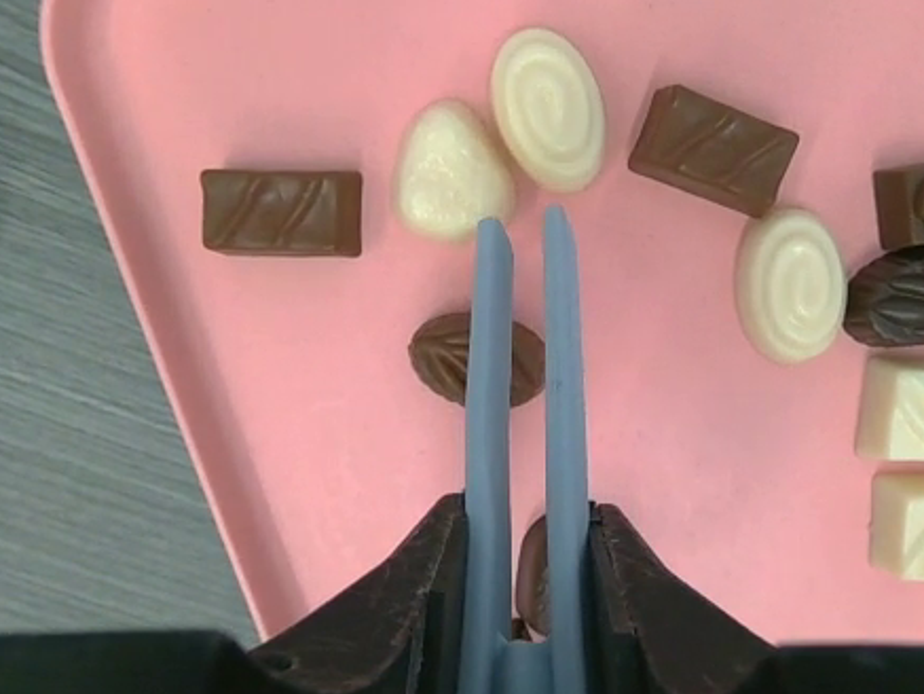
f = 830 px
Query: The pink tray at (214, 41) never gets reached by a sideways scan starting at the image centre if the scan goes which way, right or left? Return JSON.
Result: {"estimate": "right"}
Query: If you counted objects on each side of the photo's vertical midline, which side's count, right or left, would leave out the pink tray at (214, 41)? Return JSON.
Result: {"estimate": "right"}
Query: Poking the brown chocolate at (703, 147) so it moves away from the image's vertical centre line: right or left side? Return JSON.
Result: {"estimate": "left"}
